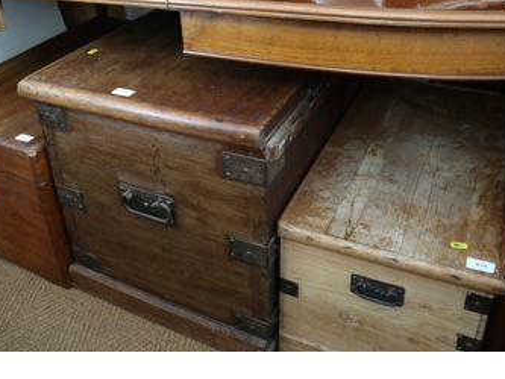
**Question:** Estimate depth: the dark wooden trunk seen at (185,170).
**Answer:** Maybe 1.56 m.

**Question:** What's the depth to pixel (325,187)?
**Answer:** I'd say 1.63 m.

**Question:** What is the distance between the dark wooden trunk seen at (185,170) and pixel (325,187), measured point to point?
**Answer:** roughly 0.31 m

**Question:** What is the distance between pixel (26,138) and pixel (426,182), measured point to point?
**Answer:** approx 0.93 m

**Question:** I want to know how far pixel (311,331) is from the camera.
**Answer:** It's 1.63 m away.

